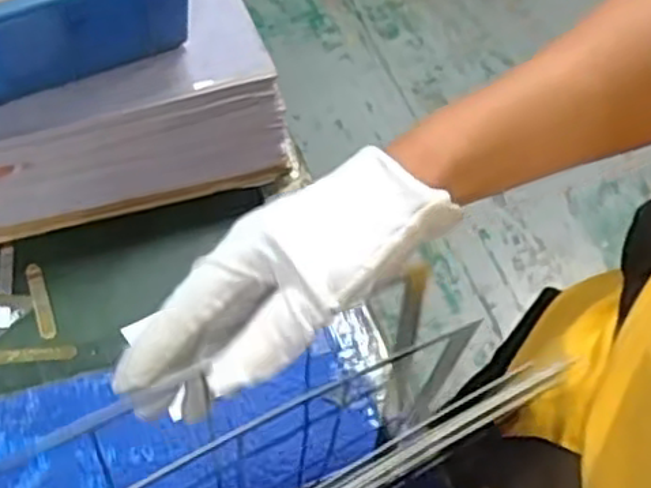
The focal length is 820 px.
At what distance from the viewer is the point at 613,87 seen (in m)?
0.381

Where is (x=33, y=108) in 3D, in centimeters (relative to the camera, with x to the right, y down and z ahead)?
(-18.9, -8.8, 51.2)

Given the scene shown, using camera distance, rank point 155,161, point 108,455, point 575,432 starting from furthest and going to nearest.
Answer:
point 155,161 > point 108,455 > point 575,432

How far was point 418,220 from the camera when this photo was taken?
357 mm

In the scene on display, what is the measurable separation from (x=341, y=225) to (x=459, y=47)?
1.477 m

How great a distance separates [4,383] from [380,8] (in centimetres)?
142.1

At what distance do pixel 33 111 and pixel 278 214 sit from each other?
233 mm

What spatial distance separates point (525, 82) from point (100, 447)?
33.3 centimetres

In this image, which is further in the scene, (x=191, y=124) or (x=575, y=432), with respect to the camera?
(x=191, y=124)

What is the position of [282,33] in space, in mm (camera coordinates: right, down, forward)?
(-91, -435, 1696)

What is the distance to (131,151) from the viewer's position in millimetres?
550

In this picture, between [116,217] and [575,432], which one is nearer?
[575,432]

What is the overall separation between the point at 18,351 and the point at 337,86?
47.90 inches

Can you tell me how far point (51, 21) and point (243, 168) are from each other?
7.27 inches

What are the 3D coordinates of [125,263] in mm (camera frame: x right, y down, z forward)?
(-145, 14, 583)

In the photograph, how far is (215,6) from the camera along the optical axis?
22.64 inches

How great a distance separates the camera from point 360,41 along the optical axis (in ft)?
5.633

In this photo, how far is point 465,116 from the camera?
375 millimetres

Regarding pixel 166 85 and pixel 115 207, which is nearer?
pixel 166 85

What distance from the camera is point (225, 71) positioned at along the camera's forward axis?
543 mm

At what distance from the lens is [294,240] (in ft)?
1.163

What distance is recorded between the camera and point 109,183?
1.856 feet

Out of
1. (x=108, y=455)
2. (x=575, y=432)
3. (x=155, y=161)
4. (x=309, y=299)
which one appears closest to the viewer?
(x=309, y=299)
